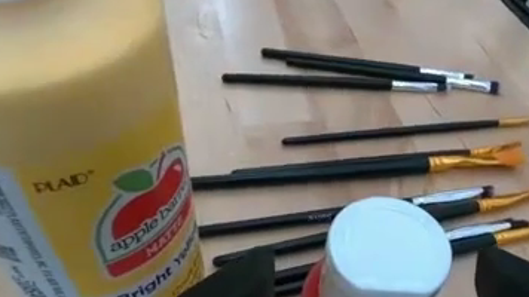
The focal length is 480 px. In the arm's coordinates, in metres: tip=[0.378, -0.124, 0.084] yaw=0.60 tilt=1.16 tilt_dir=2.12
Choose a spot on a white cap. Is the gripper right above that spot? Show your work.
White cap: pixel (388, 257)
Going straight down, the gripper lands at: (379, 272)
Gap right in the image ≈ -0.001 m
Gap up in the image ≈ -0.004 m
Image right, in the arm's axes = (cos(yaw), sin(yaw)) = (cos(0.60), sin(0.60)) = (0.825, 0.565)
Image up, in the arm's axes = (-sin(yaw), cos(yaw)) = (-0.565, 0.825)
Move = gap right · image right + gap up · image up = -0.001 · (0.825, 0.565) + (-0.004) · (-0.565, 0.825) = (0.001, -0.004) m
Target = tip + move = (0.378, -0.124) + (0.001, -0.004) = (0.379, -0.128) m
Distance to move = √(0.001² + (-0.004)²) = 0.004 m
Lined up (within 0.02 m)? 0.004 < 0.02, so yes
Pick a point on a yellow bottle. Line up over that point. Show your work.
Yellow bottle: pixel (15, 80)
Going straight down, the gripper lands at: (379, 272)
Gap right in the image ≈ -0.062 m
Gap up in the image ≈ -0.006 m, after correcting for the viewing angle (in raw pixels, the point is above the landing spot)
Image right, in the arm's axes = (cos(yaw), sin(yaw)) = (cos(0.60), sin(0.60)) = (0.825, 0.565)
Image up, in the arm's axes = (-sin(yaw), cos(yaw)) = (-0.565, 0.825)
Move = gap right · image right + gap up · image up = -0.062 · (0.825, 0.565) + (-0.006) · (-0.565, 0.825) = (-0.048, -0.040) m
Target = tip + move = (0.378, -0.124) + (-0.048, -0.040) = (0.330, -0.164) m
Distance to move = √((-0.048)² + (-0.040)²) = 0.062 m
Already lined up (within 0.02 m)? 0.062 ≥ 0.02, so no
